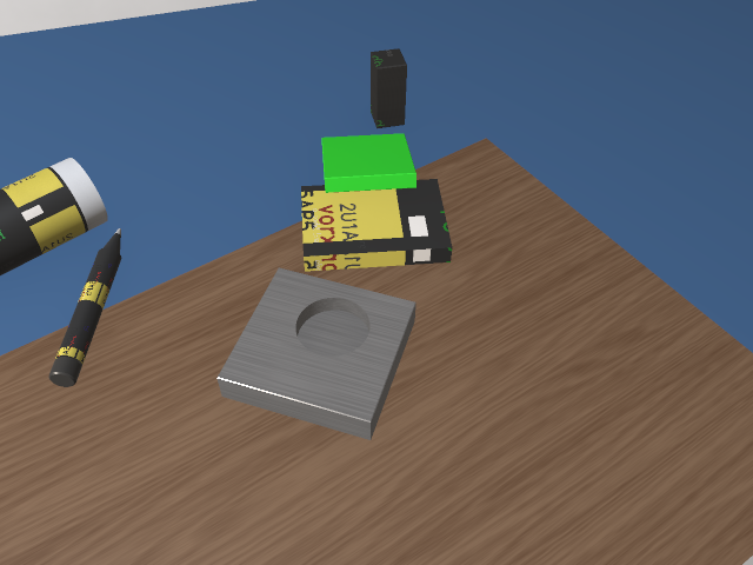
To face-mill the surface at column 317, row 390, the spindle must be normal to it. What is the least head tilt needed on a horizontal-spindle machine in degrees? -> 90 degrees.
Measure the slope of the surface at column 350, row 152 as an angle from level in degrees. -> 14 degrees.
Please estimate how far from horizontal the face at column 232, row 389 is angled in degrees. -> 89 degrees.
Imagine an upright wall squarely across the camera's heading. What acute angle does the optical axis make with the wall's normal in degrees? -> 49 degrees.
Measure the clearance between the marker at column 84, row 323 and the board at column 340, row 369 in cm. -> 8 cm.
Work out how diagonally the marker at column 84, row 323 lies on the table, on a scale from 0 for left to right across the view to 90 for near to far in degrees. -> 88 degrees.
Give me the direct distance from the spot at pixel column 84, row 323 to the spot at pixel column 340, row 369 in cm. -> 16 cm.
